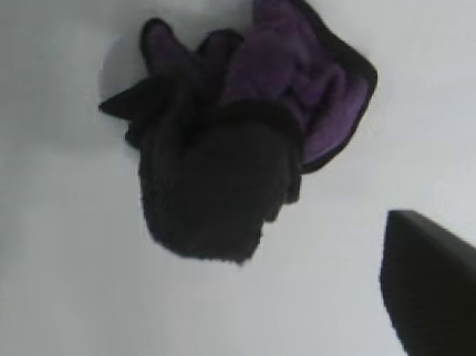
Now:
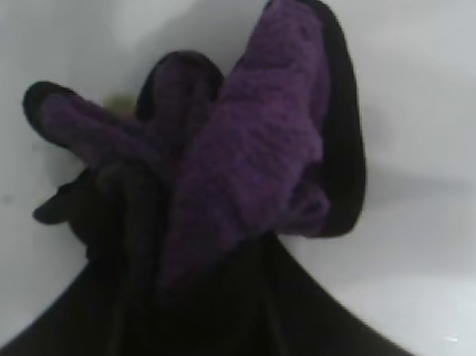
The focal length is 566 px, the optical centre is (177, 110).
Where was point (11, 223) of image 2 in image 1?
out of view
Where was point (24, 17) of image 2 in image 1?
out of view
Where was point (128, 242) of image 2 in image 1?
on the gripper
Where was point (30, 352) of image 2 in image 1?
on the gripper
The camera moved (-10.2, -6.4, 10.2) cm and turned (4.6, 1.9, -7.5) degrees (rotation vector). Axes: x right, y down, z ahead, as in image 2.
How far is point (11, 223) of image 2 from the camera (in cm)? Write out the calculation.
Same point in image 1: out of view, so can't triangulate
Depth by eye ≈ 14.5 cm
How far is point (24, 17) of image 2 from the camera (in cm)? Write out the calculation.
Same point in image 1: out of view, so can't triangulate
Depth by eye ≈ 14.4 cm
